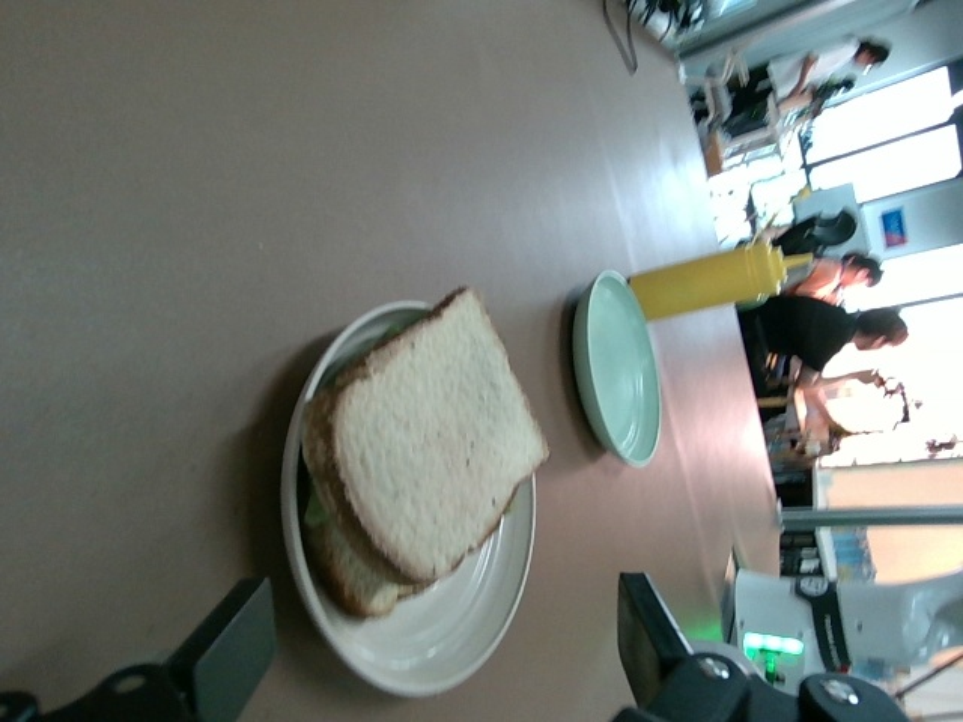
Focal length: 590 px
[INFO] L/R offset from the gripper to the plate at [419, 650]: left: 2.4 centimeters
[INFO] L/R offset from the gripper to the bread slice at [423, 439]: left: 1.9 centimeters
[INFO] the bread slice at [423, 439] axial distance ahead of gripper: 10.8 centimeters
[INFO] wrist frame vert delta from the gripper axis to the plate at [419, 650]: down: 9.4 centimeters
